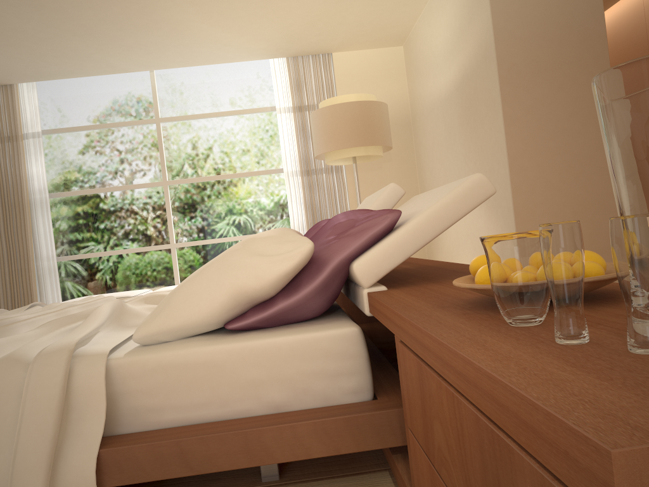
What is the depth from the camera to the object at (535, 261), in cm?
111.9
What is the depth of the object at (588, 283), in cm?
110.3
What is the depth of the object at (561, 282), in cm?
72.1
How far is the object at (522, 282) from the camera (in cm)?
87.6
